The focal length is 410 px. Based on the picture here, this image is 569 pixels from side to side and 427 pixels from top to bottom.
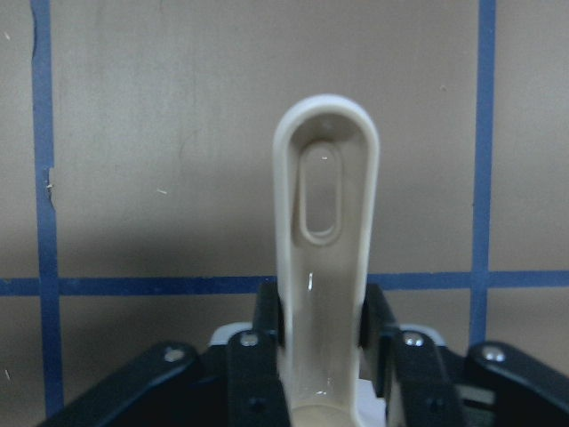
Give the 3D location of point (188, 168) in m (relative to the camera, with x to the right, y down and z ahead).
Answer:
(-0.056, -0.025, 0.231)

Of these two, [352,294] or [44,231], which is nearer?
[352,294]

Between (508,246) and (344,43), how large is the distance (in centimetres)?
15.0

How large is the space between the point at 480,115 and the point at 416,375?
18.8 centimetres

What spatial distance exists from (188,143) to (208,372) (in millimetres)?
149

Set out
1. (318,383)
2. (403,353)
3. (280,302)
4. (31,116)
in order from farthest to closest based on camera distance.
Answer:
1. (31,116)
2. (318,383)
3. (280,302)
4. (403,353)

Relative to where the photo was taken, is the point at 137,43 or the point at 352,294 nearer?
the point at 352,294

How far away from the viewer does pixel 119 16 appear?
22.7cm

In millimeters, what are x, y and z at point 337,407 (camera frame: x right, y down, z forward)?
(21, 82, 173)

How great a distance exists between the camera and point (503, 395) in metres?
0.10

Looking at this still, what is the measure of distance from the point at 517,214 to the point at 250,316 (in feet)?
0.54

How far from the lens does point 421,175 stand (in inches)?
9.31

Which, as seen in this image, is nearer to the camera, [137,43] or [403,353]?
[403,353]

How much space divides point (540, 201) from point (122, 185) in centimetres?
24.0

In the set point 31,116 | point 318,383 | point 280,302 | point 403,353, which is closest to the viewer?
point 403,353

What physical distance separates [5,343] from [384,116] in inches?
9.74

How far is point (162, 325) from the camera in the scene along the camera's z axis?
233 mm

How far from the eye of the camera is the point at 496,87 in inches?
9.30

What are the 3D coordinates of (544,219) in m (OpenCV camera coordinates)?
(0.150, 0.004, 0.239)

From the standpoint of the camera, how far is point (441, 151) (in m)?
0.24

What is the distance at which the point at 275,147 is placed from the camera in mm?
133

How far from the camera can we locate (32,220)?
0.23 meters

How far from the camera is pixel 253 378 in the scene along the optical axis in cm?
9.3
